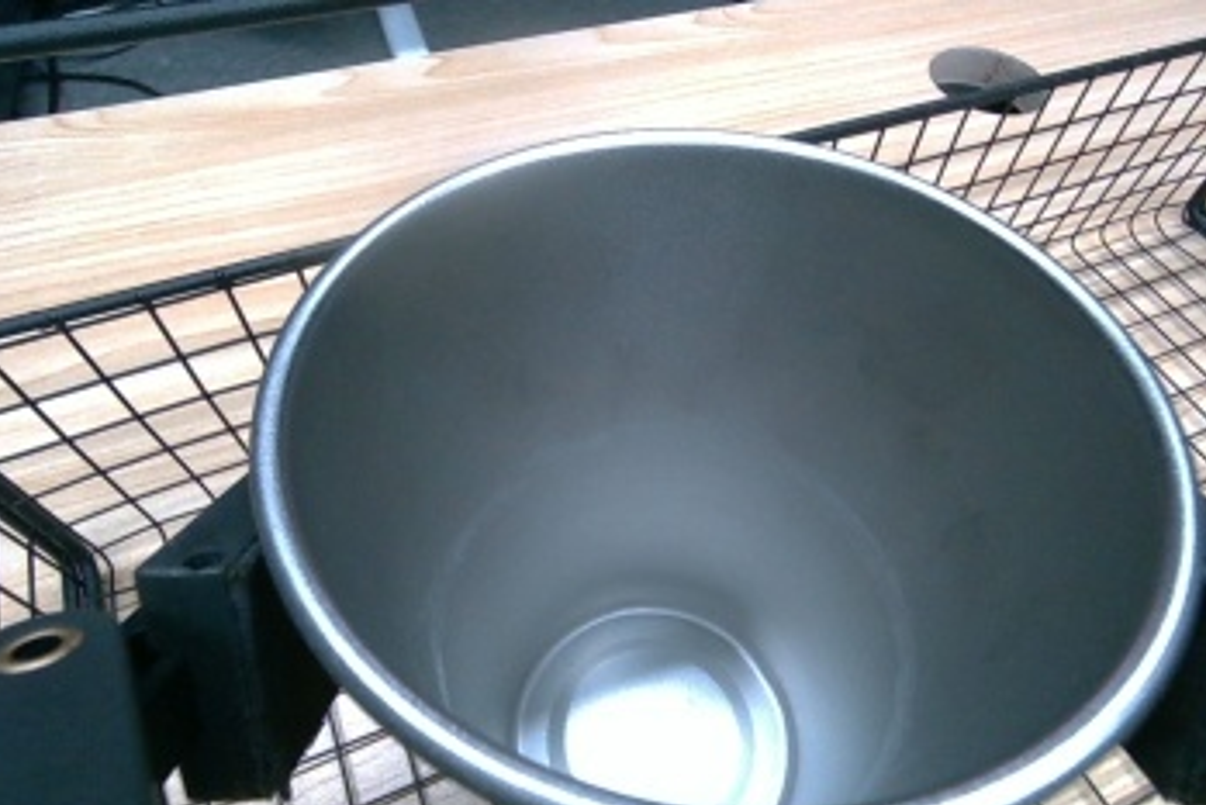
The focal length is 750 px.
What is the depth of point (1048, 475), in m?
0.076
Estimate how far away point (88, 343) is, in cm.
21.3
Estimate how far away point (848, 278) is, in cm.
9.2
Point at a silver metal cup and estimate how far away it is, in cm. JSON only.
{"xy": [727, 509], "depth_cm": 12.4}
